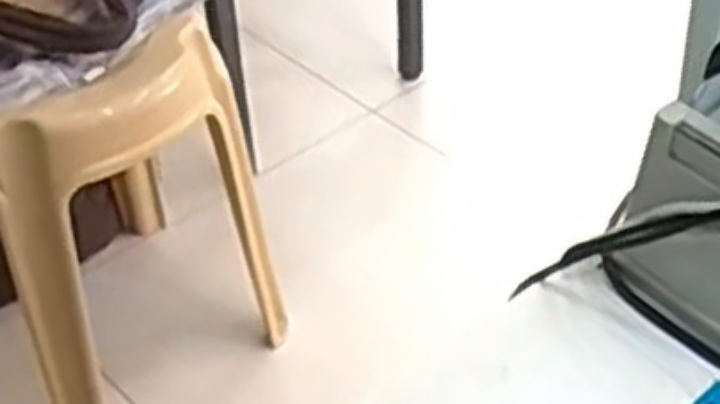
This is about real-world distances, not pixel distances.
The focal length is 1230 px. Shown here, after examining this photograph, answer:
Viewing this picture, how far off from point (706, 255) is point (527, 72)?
59.62 inches

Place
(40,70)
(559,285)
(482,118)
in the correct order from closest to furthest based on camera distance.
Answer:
(559,285)
(40,70)
(482,118)

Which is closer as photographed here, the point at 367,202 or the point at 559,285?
the point at 559,285

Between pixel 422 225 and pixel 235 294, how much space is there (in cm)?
31.2

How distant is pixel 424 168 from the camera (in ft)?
5.919

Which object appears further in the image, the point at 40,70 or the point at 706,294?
the point at 40,70

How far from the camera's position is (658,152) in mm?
504

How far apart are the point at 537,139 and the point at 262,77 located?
18.79 inches

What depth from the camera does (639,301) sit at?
54.4 centimetres

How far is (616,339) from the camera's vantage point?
1.702 feet

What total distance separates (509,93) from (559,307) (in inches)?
58.20

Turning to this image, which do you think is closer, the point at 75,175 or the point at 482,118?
the point at 75,175

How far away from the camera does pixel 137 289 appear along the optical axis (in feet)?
5.390

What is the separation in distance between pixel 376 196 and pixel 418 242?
0.303 ft

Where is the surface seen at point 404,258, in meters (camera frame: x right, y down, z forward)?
(0.062, 0.080, 1.732)

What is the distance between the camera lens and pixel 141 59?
124.1cm

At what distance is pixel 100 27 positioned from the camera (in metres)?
1.266

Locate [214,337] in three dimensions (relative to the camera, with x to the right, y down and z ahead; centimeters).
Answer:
(-18.6, 17.2, 157.0)

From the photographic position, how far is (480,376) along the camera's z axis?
1.662 feet

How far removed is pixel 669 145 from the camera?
0.500 meters

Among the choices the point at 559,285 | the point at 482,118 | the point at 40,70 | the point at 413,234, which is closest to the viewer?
the point at 559,285

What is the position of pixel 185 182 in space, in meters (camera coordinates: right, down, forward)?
(-0.249, -0.028, 1.754)

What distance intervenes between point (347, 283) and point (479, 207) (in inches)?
9.17
